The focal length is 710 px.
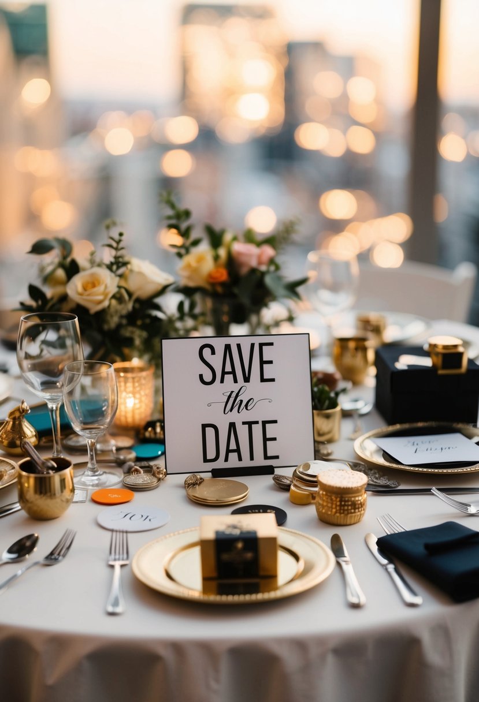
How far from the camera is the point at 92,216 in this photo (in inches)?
151

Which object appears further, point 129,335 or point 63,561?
point 129,335

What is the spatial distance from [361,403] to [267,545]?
2.22 feet

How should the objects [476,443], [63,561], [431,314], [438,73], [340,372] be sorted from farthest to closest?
[438,73], [431,314], [340,372], [476,443], [63,561]

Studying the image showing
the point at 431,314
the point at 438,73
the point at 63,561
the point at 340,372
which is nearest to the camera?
the point at 63,561

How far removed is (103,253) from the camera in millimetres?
2074

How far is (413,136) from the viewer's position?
3.38 meters

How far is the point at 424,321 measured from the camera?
202 centimetres

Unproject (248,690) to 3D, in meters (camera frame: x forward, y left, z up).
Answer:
(0.76, -0.01, -0.36)

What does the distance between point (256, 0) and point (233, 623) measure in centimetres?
340

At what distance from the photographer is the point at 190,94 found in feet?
11.7

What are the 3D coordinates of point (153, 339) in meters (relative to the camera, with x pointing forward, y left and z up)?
(1.46, 0.18, 0.02)

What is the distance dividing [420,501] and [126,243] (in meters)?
2.64

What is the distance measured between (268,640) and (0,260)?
329cm

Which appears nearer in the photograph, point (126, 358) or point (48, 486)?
point (48, 486)

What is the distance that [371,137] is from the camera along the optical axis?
3.63 meters

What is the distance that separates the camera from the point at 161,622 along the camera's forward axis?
0.76m

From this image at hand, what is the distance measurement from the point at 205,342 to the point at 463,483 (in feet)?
1.53

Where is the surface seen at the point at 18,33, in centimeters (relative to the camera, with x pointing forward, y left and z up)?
(353, 110, 158)

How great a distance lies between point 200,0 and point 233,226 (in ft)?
3.64

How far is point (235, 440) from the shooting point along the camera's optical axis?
1154 mm

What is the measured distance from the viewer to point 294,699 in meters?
0.76

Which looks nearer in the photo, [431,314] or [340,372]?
[340,372]
